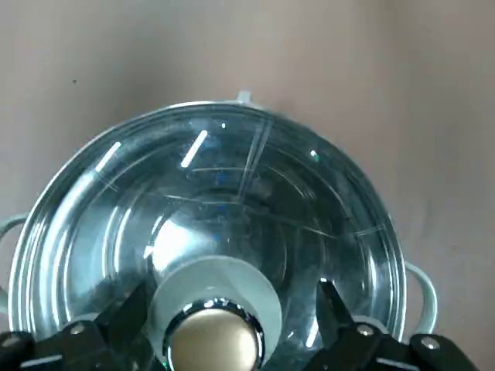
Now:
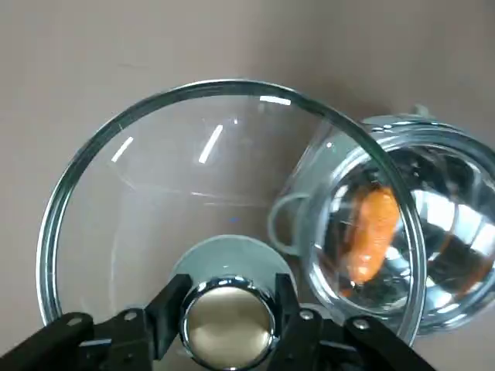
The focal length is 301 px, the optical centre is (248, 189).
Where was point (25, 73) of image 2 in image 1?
out of view
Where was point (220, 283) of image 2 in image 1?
moved
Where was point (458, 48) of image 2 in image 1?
[324, 48]
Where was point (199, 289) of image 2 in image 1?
moved
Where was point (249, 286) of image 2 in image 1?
moved
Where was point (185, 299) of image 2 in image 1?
on the gripper
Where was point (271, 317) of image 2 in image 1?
moved
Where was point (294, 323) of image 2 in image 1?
on the gripper
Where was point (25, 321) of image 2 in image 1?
out of view
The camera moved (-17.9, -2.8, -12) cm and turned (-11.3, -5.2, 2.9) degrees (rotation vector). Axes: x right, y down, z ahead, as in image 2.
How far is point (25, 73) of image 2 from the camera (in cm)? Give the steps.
Same point in image 1: out of view, so can't triangulate
Estimated depth ≈ 41.7 cm
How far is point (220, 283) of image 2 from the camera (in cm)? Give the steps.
Same point in image 1: it moved, so can't triangulate
Estimated depth ≈ 12.9 cm
